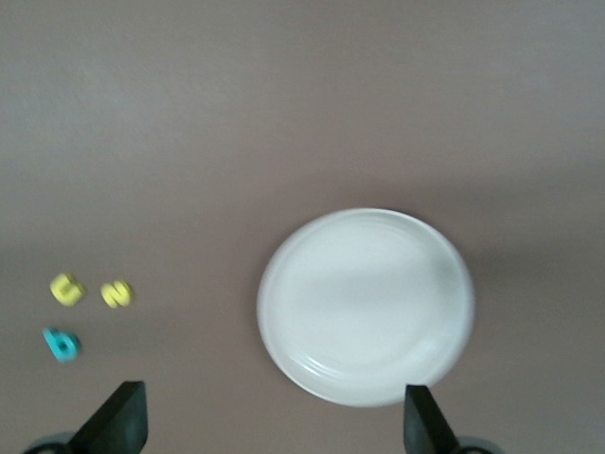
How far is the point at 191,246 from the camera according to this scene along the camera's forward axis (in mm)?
424

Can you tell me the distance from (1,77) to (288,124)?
0.853 ft

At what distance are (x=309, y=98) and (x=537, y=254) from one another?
0.868ft

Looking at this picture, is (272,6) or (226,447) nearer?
(272,6)

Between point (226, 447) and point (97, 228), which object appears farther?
point (226, 447)

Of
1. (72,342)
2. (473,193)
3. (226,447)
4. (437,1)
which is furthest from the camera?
(226,447)

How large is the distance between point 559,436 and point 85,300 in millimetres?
515

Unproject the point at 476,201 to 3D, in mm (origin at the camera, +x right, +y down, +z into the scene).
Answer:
(163, -24, 411)

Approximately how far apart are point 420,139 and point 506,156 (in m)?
0.082

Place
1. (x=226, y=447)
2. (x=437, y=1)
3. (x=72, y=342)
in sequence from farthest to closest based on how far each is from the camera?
(x=226, y=447) > (x=72, y=342) > (x=437, y=1)

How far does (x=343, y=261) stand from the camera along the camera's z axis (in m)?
0.419

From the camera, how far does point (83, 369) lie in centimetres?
45.4

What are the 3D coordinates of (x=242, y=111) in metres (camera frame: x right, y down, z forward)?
(-0.054, -0.104, 0.397)

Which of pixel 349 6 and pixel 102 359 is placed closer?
pixel 349 6

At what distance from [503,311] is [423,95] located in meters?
0.225

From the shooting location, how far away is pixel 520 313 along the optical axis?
433 millimetres

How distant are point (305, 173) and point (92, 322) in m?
0.263

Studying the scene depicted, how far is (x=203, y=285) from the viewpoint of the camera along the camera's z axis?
43.2 cm

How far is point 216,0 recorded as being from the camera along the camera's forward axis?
0.379 m

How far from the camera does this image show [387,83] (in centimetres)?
39.1

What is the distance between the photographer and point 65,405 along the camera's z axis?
0.463 m

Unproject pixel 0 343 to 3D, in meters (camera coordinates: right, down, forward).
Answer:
(-0.310, 0.120, 0.449)

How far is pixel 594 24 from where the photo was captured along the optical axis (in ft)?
1.238
